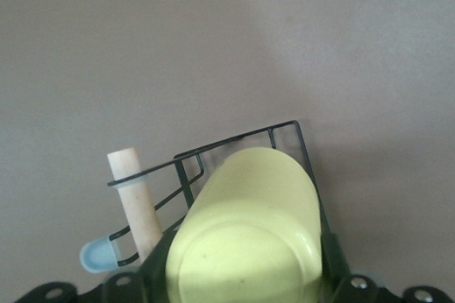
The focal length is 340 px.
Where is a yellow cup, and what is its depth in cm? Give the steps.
Pixel: (245, 258)
Endpoints: (174, 240), (319, 240)
Size in pixels = 319 - 174 = 145 px
True size: about 5.2 cm
Distance from the camera = focal length * true size / size in pixels = 340 * 5.2 / 145 = 12.2 cm
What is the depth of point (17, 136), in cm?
39.7
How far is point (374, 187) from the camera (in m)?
0.313
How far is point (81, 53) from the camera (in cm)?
36.8
